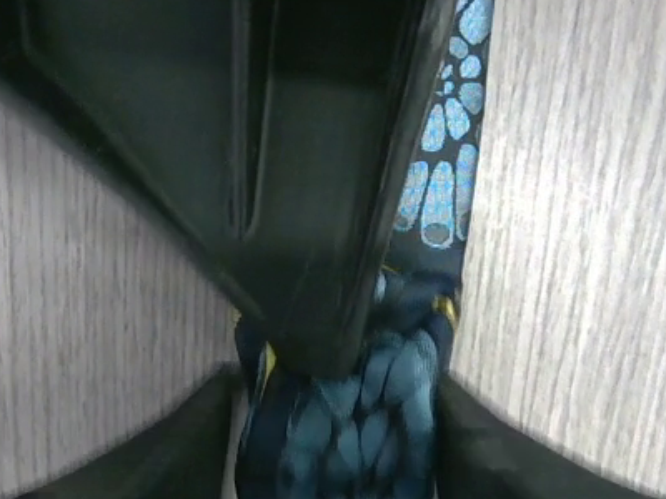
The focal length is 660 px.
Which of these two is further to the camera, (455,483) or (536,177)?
(536,177)

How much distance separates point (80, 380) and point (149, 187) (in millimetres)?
70

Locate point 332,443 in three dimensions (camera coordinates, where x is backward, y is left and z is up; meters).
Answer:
(-0.115, 0.000, -0.035)

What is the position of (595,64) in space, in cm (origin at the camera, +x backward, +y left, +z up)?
(-14.1, -5.6, 4.0)

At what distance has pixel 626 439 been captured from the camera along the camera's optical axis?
0.15 m

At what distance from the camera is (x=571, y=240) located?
0.481 feet

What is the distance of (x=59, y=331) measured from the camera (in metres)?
0.15

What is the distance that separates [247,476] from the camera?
11.6 centimetres

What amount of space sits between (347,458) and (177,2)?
78 millimetres

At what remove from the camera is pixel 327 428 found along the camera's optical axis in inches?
4.51

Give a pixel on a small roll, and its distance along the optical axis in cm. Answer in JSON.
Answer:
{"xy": [333, 463], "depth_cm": 11.5}

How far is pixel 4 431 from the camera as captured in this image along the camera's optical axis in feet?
0.50

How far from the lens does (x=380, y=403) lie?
11.3 centimetres

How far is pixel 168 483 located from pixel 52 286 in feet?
0.26

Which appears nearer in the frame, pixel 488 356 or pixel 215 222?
pixel 215 222

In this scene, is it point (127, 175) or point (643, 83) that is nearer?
point (127, 175)

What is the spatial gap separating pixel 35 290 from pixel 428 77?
10.5 centimetres

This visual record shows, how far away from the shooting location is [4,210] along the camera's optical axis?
0.14m
